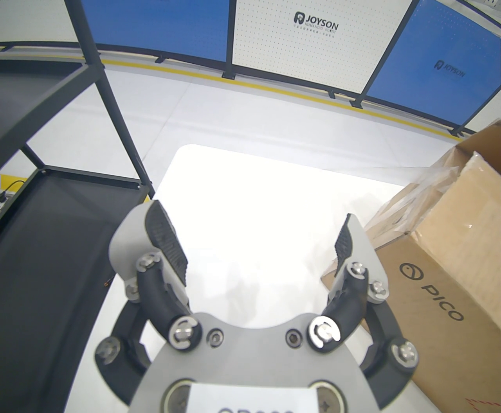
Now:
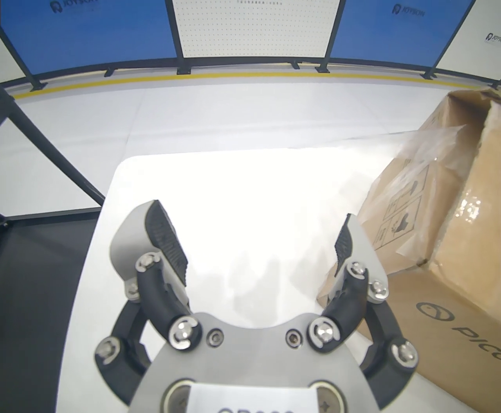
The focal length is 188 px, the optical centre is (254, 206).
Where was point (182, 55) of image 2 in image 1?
[231, 61]
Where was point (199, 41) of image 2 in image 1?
[249, 52]
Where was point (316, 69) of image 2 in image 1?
[350, 102]
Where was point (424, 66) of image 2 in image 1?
[453, 123]
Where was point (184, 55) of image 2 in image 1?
[233, 62]
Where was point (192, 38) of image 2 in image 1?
[244, 48]
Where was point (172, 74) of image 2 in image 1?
[217, 76]
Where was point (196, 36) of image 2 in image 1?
[248, 47]
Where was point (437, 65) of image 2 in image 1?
[466, 125]
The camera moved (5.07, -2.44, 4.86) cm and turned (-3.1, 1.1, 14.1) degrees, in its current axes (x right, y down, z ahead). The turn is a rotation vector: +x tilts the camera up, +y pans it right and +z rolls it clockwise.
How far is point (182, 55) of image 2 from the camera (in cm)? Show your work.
In image 1: (231, 61)
Lens distortion: too large to triangulate
Estimated depth ≈ 171.5 cm
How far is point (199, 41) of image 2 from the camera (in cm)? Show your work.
In image 1: (249, 52)
Lens distortion: too large to triangulate
Estimated depth ≈ 164.5 cm
